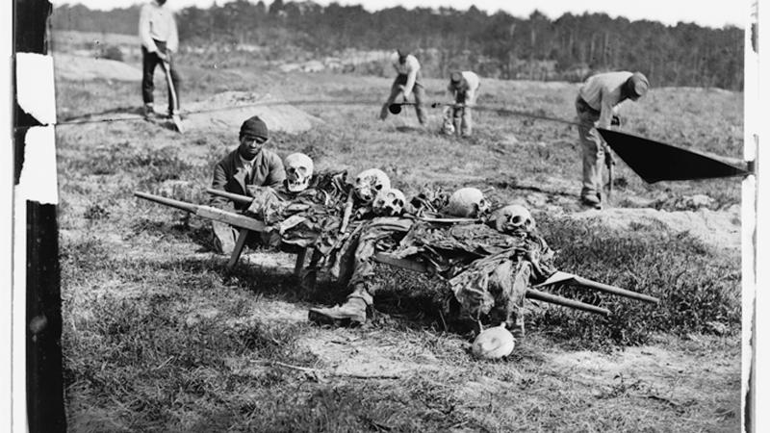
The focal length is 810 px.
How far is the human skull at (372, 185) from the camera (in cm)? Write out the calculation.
Opposite edges: (353, 195), (386, 173)
True span ~ 30.3 cm
Span in the image = sqrt((386 - 353)**2 + (195 - 173)**2) = 40 px
Depth = focal length * true span / span in the image = 810 * 30.3 / 40 = 613.6 cm
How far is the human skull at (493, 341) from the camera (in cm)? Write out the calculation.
Opposite edges: (470, 345), (515, 345)
True span ~ 28.6 cm
Span in the image = 515 - 470 = 45 px
Depth = focal length * true span / span in the image = 810 * 28.6 / 45 = 514.8 cm
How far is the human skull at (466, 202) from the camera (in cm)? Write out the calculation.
Opposite edges: (445, 206), (489, 206)
True span ~ 33.0 cm
Span in the image = 489 - 445 = 44 px
Depth = focal length * true span / span in the image = 810 * 33.0 / 44 = 607.5 cm
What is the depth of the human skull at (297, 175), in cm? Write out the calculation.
Opposite edges: (299, 152), (299, 192)
True span ~ 33.1 cm
Span in the image = 192 - 152 = 40 px
Depth = focal length * true span / span in the image = 810 * 33.1 / 40 = 670.3 cm
